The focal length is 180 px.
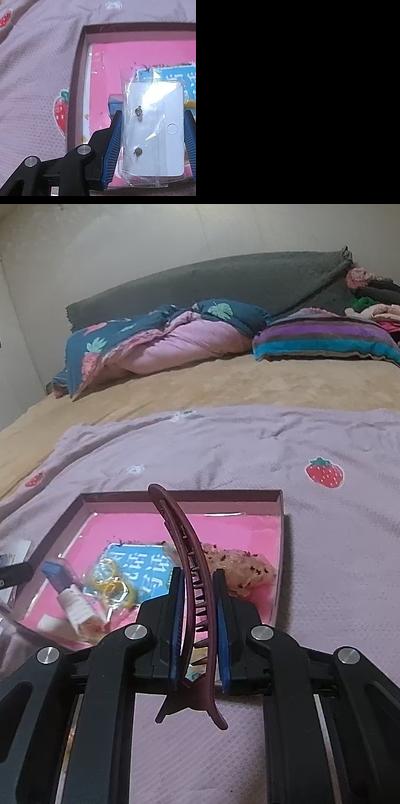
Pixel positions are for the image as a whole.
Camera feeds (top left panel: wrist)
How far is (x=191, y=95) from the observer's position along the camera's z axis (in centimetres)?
22.0

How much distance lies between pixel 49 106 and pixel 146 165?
165mm

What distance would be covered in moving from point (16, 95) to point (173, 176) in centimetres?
23.1

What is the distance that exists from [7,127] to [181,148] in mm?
226

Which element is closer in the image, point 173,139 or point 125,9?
point 173,139

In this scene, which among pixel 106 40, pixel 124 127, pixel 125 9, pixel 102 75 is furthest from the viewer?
pixel 125 9

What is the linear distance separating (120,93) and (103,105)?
1.11 inches

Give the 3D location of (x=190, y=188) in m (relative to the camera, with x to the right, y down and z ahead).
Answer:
(0.092, 0.105, 0.164)

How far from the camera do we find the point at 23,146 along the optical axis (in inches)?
8.58

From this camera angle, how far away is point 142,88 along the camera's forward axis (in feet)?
0.39

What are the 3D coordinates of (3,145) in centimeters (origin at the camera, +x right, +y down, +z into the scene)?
(-13.5, 6.7, 22.3)

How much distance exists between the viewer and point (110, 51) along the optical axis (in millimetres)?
282

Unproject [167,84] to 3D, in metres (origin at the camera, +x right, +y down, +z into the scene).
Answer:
(0.045, -0.009, 0.113)

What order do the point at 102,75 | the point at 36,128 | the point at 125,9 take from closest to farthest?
the point at 36,128
the point at 102,75
the point at 125,9

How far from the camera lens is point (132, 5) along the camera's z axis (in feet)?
1.09

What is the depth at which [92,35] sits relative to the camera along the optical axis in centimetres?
28.3

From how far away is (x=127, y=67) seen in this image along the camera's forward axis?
0.861ft

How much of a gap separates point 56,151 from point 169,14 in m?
0.31

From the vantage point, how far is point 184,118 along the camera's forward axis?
0.10 metres

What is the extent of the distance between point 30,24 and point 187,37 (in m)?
0.30

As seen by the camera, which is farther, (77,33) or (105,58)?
(77,33)

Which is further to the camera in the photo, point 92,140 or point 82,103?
point 82,103

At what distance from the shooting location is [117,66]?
26.5cm
